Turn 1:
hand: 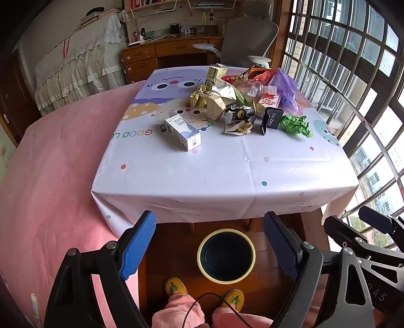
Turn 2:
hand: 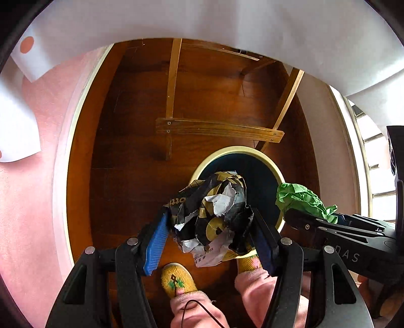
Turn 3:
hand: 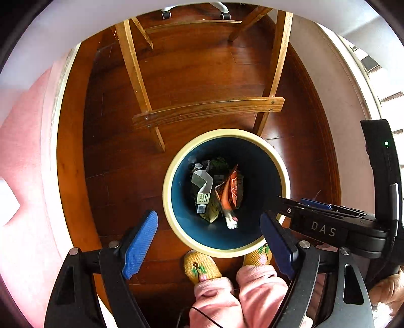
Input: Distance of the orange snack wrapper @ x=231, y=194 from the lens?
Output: About 41.1 cm.
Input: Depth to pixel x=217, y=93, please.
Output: About 58.1 cm.
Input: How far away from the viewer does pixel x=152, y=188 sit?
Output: About 54.3 cm.
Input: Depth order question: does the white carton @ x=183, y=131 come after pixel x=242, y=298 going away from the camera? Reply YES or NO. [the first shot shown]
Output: NO.
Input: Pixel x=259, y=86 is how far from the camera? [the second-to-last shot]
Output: About 77.8 cm.
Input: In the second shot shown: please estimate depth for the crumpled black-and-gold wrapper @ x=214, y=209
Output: About 10.2 cm.
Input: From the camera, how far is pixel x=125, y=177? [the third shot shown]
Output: About 53.5 cm.
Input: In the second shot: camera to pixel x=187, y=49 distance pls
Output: About 72.7 cm.
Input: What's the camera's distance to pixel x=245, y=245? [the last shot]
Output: About 29.3 cm.
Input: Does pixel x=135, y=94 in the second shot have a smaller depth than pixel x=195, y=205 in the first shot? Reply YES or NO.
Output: NO.
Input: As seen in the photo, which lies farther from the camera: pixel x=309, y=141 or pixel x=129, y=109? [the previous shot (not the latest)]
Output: Pixel x=309, y=141.
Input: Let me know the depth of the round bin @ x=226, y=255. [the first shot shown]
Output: About 78.7 cm.
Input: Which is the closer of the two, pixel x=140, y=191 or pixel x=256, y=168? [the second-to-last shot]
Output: Pixel x=256, y=168.
